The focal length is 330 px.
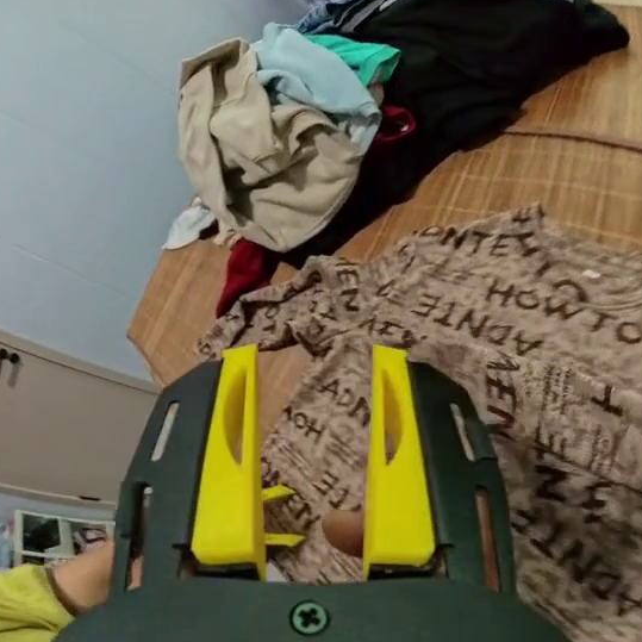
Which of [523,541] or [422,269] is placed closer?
[523,541]

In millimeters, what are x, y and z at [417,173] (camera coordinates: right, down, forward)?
(175, -272, 570)

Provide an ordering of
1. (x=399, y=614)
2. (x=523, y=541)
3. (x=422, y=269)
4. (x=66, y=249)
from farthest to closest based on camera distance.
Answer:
(x=66, y=249) > (x=422, y=269) > (x=523, y=541) > (x=399, y=614)

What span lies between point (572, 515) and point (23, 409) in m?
2.971

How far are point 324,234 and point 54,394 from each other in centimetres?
250.5

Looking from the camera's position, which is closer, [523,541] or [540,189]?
[523,541]

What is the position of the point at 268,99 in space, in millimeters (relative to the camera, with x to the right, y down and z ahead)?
(-90, -403, 532)

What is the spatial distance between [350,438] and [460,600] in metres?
0.427

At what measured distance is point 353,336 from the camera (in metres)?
0.510

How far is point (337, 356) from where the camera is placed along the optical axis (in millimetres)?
515

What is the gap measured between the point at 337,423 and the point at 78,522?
3.893 m

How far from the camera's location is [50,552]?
1945 mm

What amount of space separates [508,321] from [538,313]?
0.041 metres

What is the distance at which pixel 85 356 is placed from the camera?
2.008 m

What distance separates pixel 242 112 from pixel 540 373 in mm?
633

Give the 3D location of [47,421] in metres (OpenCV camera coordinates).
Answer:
(-2.176, 0.719, 2.003)

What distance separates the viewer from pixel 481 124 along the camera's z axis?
495mm

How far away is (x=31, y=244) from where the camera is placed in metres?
1.452

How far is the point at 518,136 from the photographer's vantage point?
1.585 feet

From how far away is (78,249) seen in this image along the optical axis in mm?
1658

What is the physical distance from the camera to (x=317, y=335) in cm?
52.5

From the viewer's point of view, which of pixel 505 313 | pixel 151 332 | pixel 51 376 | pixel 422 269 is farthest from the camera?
pixel 51 376
